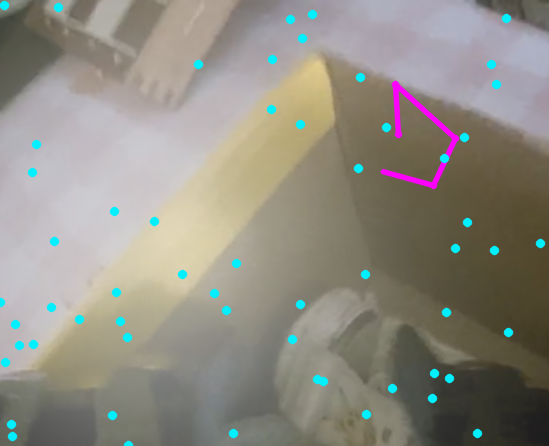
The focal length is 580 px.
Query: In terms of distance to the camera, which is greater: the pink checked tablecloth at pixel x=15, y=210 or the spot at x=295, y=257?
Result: The pink checked tablecloth at pixel x=15, y=210
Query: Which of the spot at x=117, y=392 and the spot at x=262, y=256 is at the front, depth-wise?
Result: The spot at x=117, y=392
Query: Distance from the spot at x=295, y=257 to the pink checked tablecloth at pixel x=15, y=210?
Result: 216 mm
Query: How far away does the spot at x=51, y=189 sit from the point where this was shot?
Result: 328 mm
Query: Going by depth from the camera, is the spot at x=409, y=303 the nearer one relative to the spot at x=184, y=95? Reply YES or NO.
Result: YES
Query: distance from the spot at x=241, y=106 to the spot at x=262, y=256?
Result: 169 mm
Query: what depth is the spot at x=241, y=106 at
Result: 320 mm
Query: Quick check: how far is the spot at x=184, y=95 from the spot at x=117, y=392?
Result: 268 mm
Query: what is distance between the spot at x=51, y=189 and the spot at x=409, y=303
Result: 214 mm
